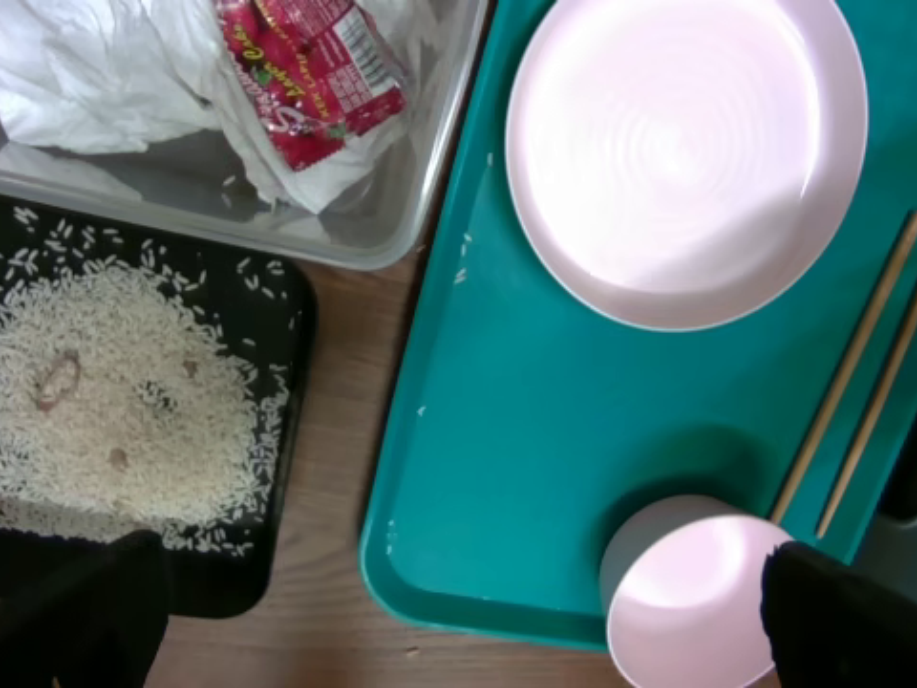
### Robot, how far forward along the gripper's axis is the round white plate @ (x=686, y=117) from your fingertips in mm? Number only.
267

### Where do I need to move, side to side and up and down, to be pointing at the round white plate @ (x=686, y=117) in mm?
112 right and 38 up

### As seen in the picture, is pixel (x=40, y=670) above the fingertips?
no

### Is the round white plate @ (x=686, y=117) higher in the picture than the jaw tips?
yes

